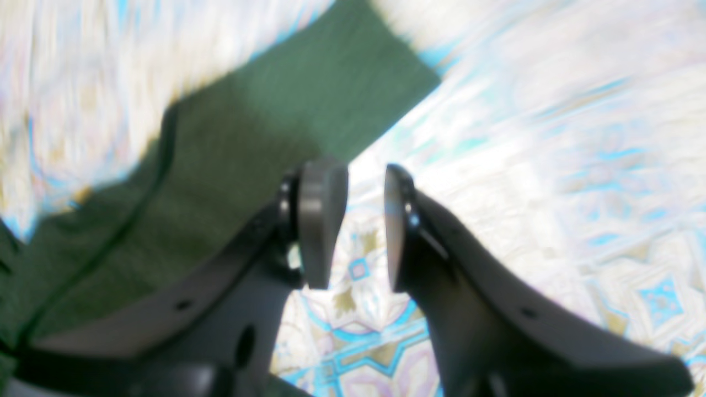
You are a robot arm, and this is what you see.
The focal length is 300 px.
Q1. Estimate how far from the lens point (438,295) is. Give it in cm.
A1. Roughly 7.9 centimetres

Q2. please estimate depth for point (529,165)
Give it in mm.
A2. Roughly 200 millimetres

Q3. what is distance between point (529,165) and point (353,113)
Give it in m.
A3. Roughly 0.123 metres

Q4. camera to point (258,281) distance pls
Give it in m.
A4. Roughly 0.077 metres

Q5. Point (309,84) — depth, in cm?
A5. Roughly 21.5 centimetres

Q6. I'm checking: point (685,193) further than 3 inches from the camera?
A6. Yes

